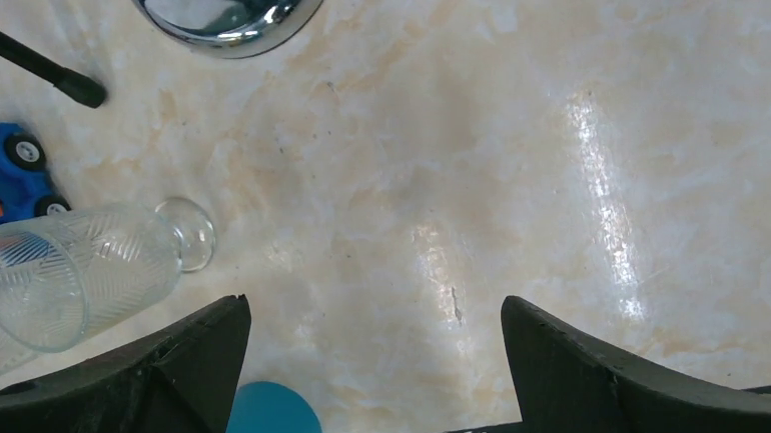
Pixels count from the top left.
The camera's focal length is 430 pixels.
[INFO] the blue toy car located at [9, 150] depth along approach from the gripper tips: 16.7 cm
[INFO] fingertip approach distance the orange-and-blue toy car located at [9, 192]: 14.4 cm
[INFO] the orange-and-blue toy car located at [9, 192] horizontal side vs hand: left
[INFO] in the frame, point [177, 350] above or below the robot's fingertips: below
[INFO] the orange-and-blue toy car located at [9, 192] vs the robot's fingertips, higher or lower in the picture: higher
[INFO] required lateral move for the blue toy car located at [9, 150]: left
